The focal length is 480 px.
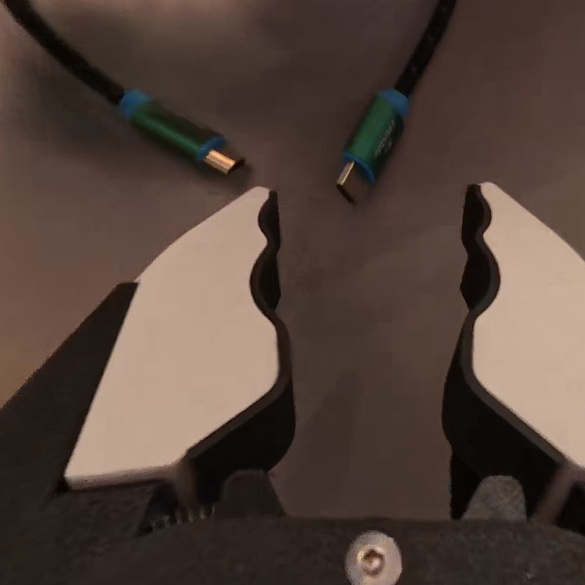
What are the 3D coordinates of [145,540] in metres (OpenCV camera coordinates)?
(-0.014, 0.025, 0.059)

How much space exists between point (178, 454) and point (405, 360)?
0.392 feet

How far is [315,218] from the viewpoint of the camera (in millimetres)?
175

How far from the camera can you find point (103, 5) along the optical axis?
0.579ft

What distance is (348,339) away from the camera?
17.6 centimetres

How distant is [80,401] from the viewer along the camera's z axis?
0.258 ft

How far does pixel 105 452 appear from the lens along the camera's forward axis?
0.236 ft

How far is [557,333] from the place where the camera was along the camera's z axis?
0.077 metres

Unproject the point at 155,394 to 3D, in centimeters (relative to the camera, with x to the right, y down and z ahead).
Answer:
(-1.9, 1.4, 7.8)

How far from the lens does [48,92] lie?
17.9 centimetres

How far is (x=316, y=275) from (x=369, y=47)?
0.089m

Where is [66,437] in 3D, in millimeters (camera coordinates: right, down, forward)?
(-28, 18, 74)

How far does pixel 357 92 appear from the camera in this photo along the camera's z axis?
173 mm

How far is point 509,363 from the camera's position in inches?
2.89
